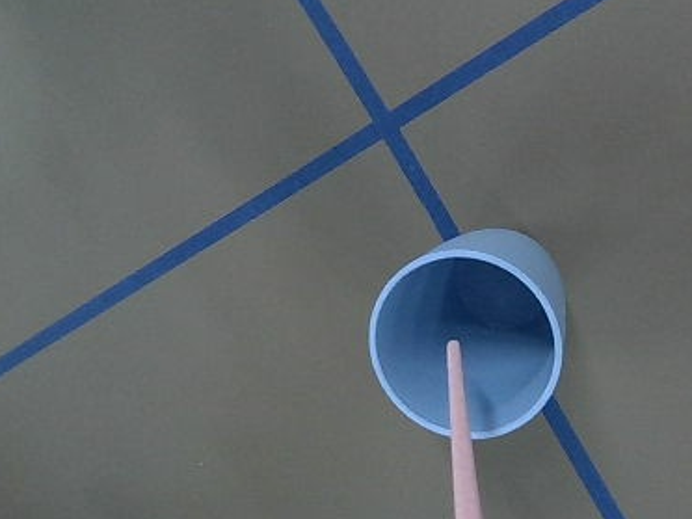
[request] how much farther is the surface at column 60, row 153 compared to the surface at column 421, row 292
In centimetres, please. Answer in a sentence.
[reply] The range offset of the surface at column 60, row 153 beyond the surface at column 421, row 292 is 10.8 cm.
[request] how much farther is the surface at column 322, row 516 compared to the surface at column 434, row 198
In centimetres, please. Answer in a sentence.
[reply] The range offset of the surface at column 322, row 516 beyond the surface at column 434, row 198 is 6.9 cm.
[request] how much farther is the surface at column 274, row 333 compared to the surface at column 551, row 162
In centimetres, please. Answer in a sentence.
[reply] The range offset of the surface at column 274, row 333 beyond the surface at column 551, row 162 is 7.7 cm.
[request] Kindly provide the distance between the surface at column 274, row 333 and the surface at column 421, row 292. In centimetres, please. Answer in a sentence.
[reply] Between the surface at column 274, row 333 and the surface at column 421, row 292, the distance is 11.9 cm.
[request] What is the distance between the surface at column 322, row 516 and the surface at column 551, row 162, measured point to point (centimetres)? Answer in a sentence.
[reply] From the surface at column 322, row 516 to the surface at column 551, row 162 it is 24.6 cm.
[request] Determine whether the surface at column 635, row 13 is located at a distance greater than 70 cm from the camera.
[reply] no
